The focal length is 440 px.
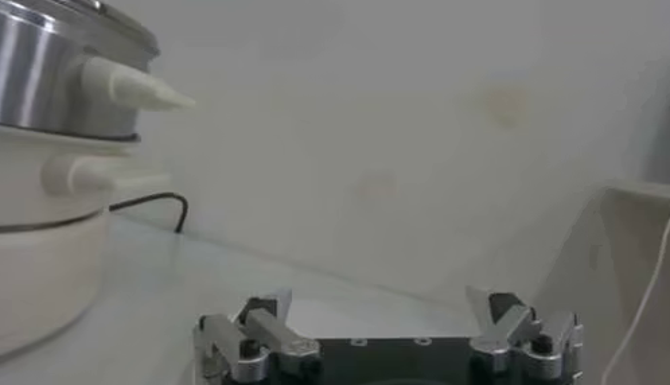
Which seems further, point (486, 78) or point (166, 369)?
point (486, 78)

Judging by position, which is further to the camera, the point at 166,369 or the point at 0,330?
the point at 166,369

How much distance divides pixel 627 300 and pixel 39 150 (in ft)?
2.517

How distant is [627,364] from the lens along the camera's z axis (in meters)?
0.536

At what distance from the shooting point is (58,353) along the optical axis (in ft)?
1.029

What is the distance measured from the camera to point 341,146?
65.1cm

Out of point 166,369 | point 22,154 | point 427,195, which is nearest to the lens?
point 22,154

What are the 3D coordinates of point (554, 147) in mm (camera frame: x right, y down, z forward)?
(340, -70, 666)

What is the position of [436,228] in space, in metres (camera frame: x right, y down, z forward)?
(0.155, 0.054, 0.669)

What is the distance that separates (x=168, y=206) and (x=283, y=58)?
0.269 meters

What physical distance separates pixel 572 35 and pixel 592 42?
35mm

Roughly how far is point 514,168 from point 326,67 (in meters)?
0.322

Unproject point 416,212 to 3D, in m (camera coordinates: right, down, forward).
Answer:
(0.124, 0.029, 0.665)

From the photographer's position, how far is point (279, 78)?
2.110 feet

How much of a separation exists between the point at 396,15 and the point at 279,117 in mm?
225

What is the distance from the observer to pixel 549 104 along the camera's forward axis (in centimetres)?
65.9

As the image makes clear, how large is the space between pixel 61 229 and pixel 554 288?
67.1 centimetres

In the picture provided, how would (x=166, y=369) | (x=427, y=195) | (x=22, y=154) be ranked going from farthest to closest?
(x=427, y=195)
(x=166, y=369)
(x=22, y=154)

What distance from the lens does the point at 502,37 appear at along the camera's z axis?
647 mm

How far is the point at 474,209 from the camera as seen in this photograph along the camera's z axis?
669mm

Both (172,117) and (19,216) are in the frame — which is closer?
(19,216)

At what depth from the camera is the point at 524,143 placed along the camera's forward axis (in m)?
0.663

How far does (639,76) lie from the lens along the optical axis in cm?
66.2
